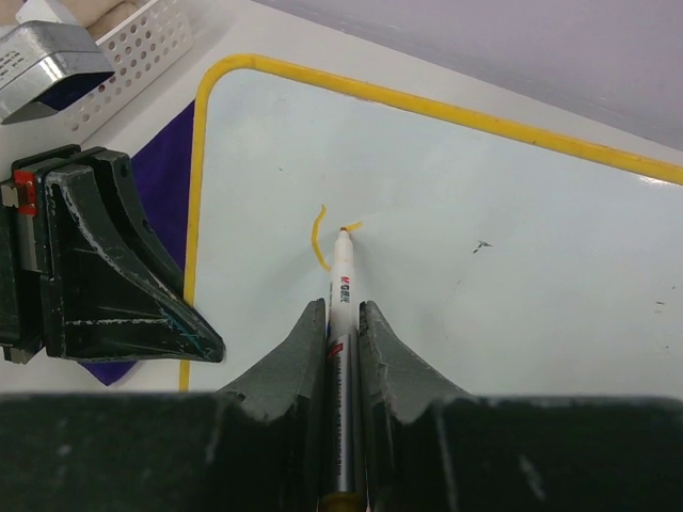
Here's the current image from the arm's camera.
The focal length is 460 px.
distance camera to point (380, 154) (meters) = 0.185
sensor-to-board located at (539, 268) distance (meters) = 0.183
short curved orange stroke (x, y) = (315, 234)
